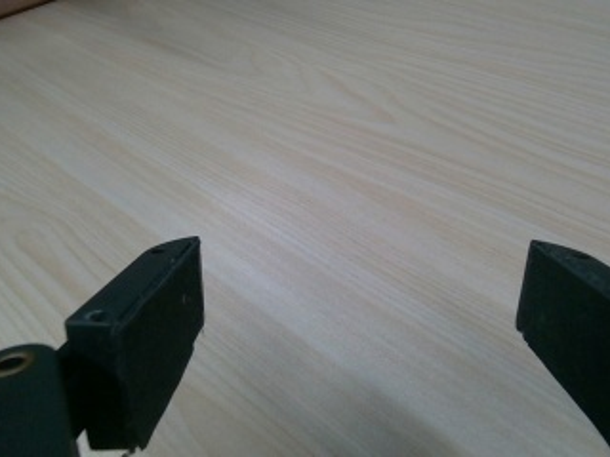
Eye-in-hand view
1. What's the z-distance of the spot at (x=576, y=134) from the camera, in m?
The spot at (x=576, y=134) sits about 0.217 meters away.
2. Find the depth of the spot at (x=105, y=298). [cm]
Around 7.1 centimeters.
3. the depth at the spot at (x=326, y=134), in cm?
Approximately 22.4 centimeters.
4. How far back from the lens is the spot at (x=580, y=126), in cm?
That's 22.1 centimeters.
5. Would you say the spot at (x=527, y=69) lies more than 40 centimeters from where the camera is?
nope
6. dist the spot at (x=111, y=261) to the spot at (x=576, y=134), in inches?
About 9.4 inches apart.
